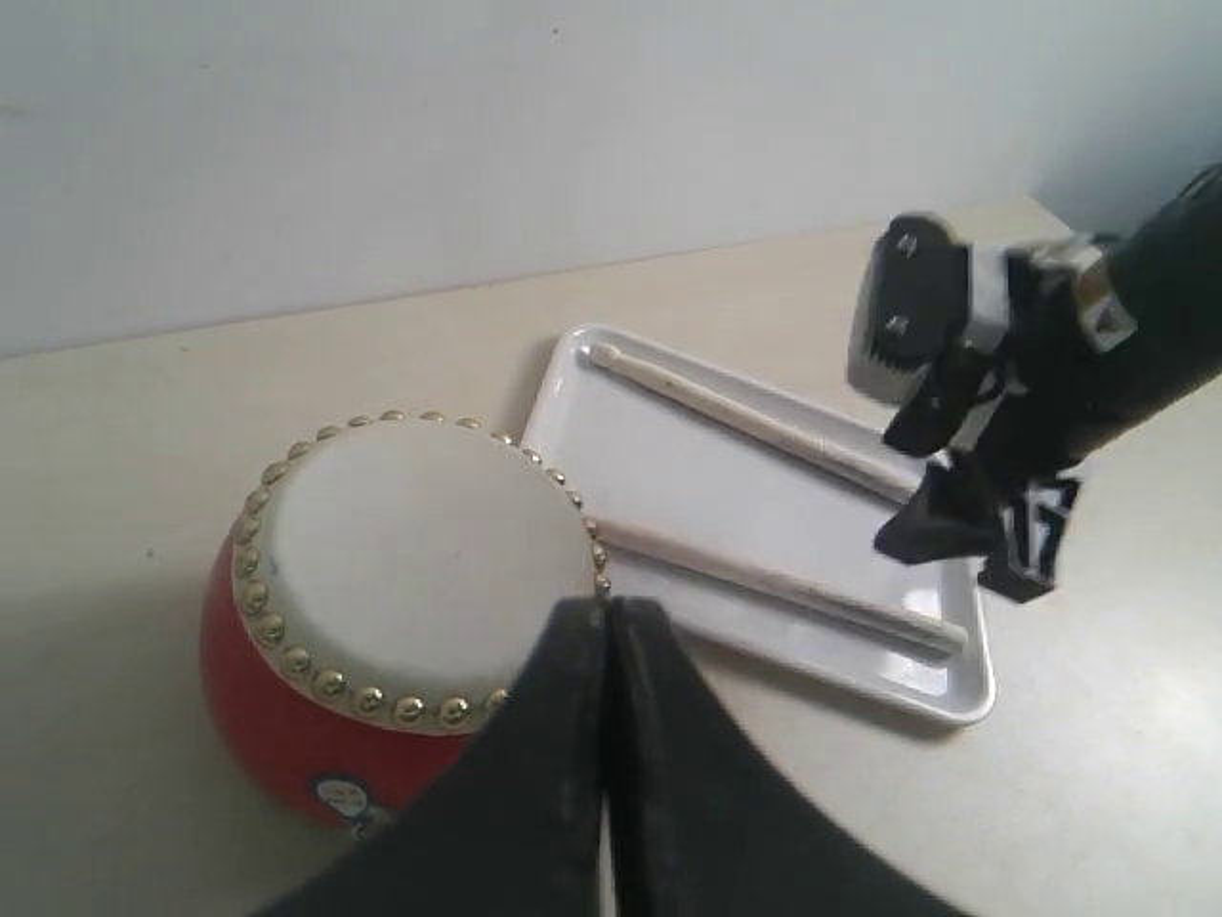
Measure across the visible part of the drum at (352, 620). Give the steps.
Physical size ≈ 13.7 cm
Edges: (233, 751), (512, 447)
Apparent size = √((512 - 233)² + (751 - 447)²) = 413 px
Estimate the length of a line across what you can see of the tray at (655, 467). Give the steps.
Physical size ≈ 26.6 cm
Edges: (525, 432), (980, 606)
Apparent size = √((980 - 525)² + (606 - 432)²) = 487 px
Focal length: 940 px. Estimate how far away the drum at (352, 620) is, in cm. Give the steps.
Distance = focal length × physical size / apparent size = 940 × 13.7 / 413 = 31.2 cm
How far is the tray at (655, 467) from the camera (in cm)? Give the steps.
Distance = focal length × physical size / apparent size = 940 × 26.6 / 487 = 51.3 cm
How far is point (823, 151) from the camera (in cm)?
69.1
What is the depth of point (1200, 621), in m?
0.582
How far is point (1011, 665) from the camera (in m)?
0.507
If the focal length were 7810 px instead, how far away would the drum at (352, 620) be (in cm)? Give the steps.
Distance = focal length × physical size / apparent size = 7810 × 13.7 / 413 = 259.1 cm
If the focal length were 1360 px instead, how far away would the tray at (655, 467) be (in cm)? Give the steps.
Distance = focal length × physical size / apparent size = 1360 × 26.6 / 487 = 74.3 cm
